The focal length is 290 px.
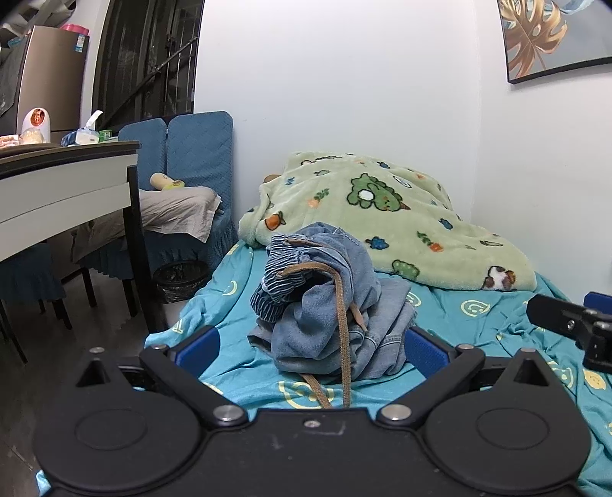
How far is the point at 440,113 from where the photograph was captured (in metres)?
1.12

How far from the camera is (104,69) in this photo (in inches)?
44.66

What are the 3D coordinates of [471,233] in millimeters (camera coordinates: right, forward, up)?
(507, 811, 92)

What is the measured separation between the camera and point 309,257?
1.054ft

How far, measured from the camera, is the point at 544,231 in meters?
0.73

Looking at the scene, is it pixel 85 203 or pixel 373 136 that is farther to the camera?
pixel 373 136

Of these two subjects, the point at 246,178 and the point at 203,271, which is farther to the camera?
the point at 246,178

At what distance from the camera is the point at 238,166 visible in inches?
50.05

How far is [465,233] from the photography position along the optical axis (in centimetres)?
80.4

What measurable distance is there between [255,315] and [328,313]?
0.750 feet

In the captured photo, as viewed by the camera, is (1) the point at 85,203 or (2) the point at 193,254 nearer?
(1) the point at 85,203

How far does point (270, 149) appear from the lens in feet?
4.05

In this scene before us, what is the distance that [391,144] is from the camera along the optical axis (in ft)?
3.92

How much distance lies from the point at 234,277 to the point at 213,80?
43.19 inches

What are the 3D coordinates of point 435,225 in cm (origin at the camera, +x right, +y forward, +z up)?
(35.6, 77.1, 10.7)

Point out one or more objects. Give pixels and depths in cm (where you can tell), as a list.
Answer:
- green cartoon blanket [383,214]: 76.3 cm
- brown drawstring [342,344]: 28.3 cm
- jeans [325,306]: 29.9 cm
- bed [478,306]: 55.6 cm
- bin [182,281]

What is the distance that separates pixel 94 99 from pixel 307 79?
142.1 centimetres

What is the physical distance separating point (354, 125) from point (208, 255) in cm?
84.3
